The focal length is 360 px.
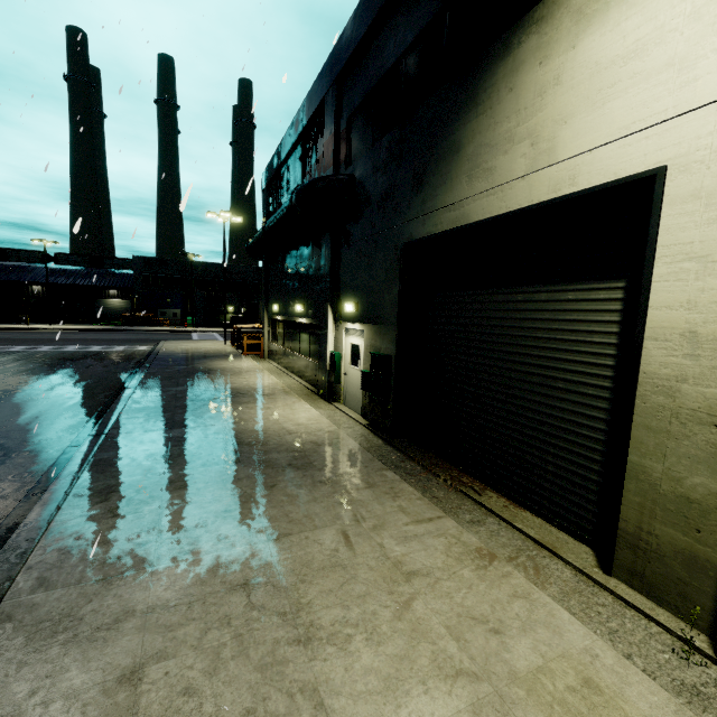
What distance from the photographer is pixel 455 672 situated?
291cm

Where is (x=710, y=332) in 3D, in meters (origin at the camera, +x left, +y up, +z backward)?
(-3.31, 0.25, -3.37)

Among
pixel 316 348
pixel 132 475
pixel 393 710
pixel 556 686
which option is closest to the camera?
pixel 393 710

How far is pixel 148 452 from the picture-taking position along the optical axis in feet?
23.1

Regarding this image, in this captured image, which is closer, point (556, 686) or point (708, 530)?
point (556, 686)

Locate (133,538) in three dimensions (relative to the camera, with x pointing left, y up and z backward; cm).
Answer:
(277, -222, -442)

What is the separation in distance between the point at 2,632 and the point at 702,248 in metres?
7.22

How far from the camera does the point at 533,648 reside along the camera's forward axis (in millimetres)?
3152

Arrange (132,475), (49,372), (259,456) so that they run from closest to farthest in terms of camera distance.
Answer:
(132,475), (259,456), (49,372)

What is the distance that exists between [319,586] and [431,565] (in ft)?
4.31

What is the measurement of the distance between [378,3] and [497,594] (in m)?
11.8

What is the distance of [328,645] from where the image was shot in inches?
122

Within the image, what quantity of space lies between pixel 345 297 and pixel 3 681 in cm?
973

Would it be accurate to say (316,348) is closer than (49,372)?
Yes

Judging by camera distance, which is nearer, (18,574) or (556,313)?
(18,574)

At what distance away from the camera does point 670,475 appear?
3.67 meters

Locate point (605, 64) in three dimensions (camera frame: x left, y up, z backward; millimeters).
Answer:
(-2869, 3416, -4164)

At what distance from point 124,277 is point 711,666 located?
68.1 meters

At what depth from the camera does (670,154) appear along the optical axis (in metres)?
3.62

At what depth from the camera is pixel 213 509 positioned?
5.13 metres

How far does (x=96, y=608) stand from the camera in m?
3.38

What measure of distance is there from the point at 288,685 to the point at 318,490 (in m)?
3.07

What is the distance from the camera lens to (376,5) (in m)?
8.49
